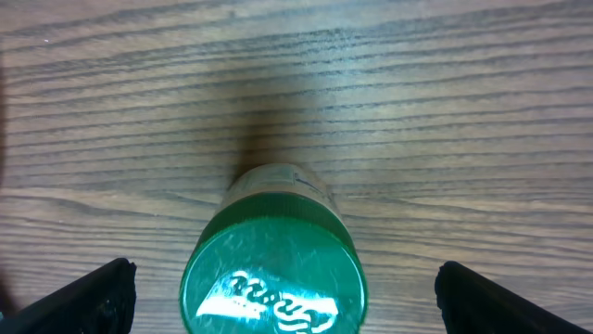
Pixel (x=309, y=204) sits 11 centimetres from the camera.
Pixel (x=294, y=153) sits 18 centimetres from the camera.
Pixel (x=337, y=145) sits 18 centimetres from the camera.
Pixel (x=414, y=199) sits 18 centimetres from the camera.
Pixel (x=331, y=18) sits 16 centimetres from the camera.
